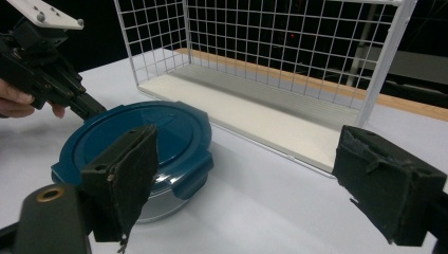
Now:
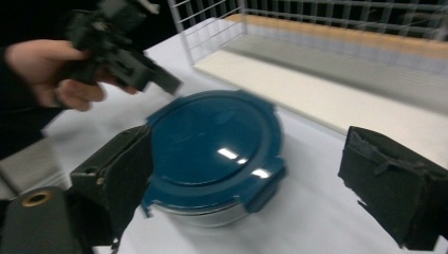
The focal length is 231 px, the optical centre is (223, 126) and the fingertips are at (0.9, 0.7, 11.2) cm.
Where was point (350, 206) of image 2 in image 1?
[268, 201]
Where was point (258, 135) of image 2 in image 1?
[189, 137]
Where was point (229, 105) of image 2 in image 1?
[167, 112]
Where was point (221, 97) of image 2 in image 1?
[160, 106]
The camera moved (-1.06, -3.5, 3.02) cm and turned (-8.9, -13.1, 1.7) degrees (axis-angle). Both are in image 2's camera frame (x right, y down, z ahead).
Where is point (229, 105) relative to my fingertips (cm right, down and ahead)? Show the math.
Same point in image 1: (167, 112)
Lens distortion: small
With the camera's turn undone = (167, 112) rotated by (8.9, 13.1, -1.7) degrees = (219, 77)
Shift in y = 77 − 105 = -28 px
Pixels from centre = 77 − 126 = -49 px
Depth = (focal length × move down − pixels from centre × move ahead) ÷ shift = (231 × (-3.5) − (-49) × 3.02) ÷ (-28) = (-808.5 − (-147.98)) ÷ (-28) = -660.52 ÷ (-28) = 23.6 cm
Right of the camera = (x − centre x) × depth ÷ focal length = (229 − 223) × 23.6 ÷ 231 = 0.6 cm
Down from the camera = (y − centre y) × depth ÷ focal length = (105 − 126) × 23.6 ÷ 231 = -2.1 cm
From the fingertips = (right, down, depth) − fingertips = (0.6, -2.1, 23.6) − (0.9, 0.7, 11.2) = (-0.3, -2.8, 12.4) cm
Between the fingers? no
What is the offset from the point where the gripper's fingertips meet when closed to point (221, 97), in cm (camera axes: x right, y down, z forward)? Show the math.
Same point in image 1: (160, 106)
Lens distortion: small
With the camera's turn undone = (160, 106) rotated by (8.9, 13.1, -1.7) degrees = (212, 71)
Shift in y = 71 − 97 = -26 px
Pixels from centre = 71 − 126 = -55 px
Depth = (focal length × move down − pixels from centre × move ahead) ÷ shift = (231 × (-3.5) − (-55) × 3.02) ÷ (-26) = (-808.5 − (-166.1)) ÷ (-26) = -642.4 ÷ (-26) = 24.7 cm
Right of the camera = (x − centre x) × depth ÷ focal length = (221 − 223) × 24.7 ÷ 231 = -0.2 cm
Down from the camera = (y − centre y) × depth ÷ focal length = (97 − 126) × 24.7 ÷ 231 = -3.1 cm
From the fingertips = (right, down, depth) − fingertips = (-0.2, -3.1, 24.7) − (0.9, 0.7, 11.2) = (-1.1, -3.8, 13.5) cm
Between the fingers? no
